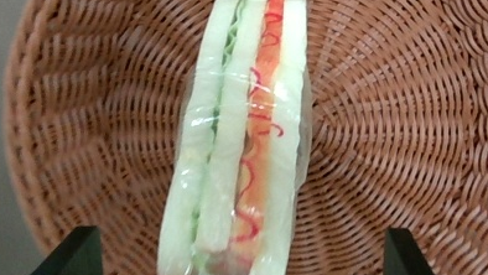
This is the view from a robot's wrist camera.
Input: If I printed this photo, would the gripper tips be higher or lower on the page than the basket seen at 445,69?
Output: In the photo, the gripper tips appear lower than the basket seen at 445,69.
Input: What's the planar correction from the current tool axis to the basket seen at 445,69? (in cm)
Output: It's 10.7 centimeters right and 4.0 centimeters up in the gripper's frame.
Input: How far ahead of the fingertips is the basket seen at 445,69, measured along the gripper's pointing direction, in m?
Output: That'd be 0.120 meters.
